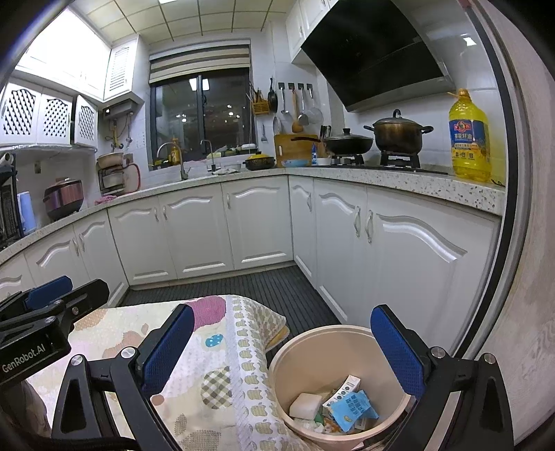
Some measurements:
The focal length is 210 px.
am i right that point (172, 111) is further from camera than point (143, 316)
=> yes
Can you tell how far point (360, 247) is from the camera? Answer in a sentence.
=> In this image, the depth of point (360, 247) is roughly 0.73 m.
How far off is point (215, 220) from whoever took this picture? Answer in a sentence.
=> From where the picture was taken, point (215, 220) is about 1.44 m away.
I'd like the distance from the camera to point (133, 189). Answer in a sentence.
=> Measured from the camera, point (133, 189) is 1.64 m away.
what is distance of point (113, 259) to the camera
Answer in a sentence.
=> The distance from the camera to point (113, 259) is 1.24 m.
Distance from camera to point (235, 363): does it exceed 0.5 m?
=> no
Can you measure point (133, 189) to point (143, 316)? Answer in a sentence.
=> The distance separating point (133, 189) and point (143, 316) is roughly 1.79 m.
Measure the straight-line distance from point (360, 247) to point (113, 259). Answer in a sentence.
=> Measured point to point, point (360, 247) and point (113, 259) are 1.60 m apart.
